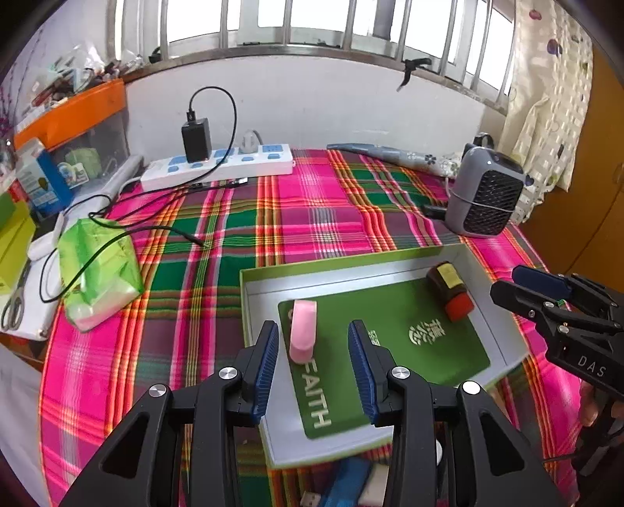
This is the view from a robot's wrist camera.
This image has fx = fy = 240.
**Question:** Counting items across the picture from one side, which side, right or left, should you count from for the black charger to be counted after the pink block near (x=303, y=332)?
A. left B. right
**Answer:** B

**Question:** In a horizontally flipped copy of this photo, which side of the brown bottle near (x=448, y=288) would the black charger be on: right or left?
A. left B. right
**Answer:** B

**Question:** Seen from the camera, which direction should I sweep my arm to get from the brown bottle near (x=448, y=288) over to the pink block near (x=303, y=332): left or right?
A. right B. left
**Answer:** B

**Question:** A robot reported the pink block near (x=303, y=332) as the more distant object compared with the black charger. Was that report accurate?
A. yes B. no
**Answer:** B

